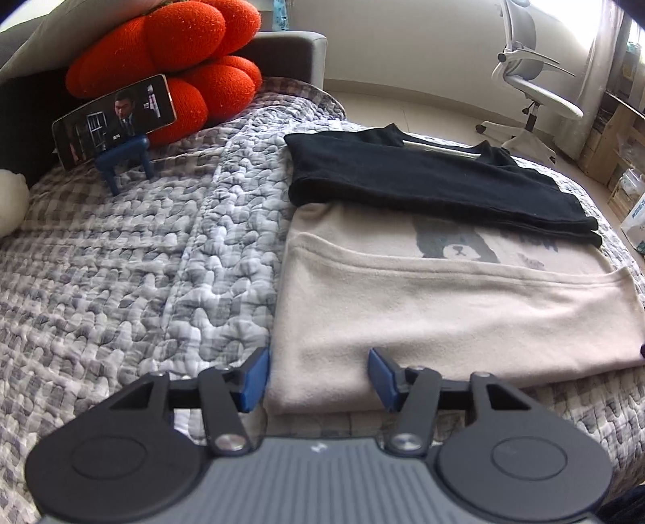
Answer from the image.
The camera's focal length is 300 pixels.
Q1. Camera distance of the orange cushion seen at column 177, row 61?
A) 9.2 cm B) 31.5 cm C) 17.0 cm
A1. B)

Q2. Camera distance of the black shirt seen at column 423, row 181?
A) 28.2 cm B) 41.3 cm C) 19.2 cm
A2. A)

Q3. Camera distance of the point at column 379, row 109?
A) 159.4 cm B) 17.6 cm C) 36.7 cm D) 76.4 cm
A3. A)

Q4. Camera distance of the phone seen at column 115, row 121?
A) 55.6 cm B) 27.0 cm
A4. B)

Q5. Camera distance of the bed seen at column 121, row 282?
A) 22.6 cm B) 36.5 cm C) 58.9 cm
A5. A)

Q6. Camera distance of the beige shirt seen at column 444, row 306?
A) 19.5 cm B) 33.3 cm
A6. A)

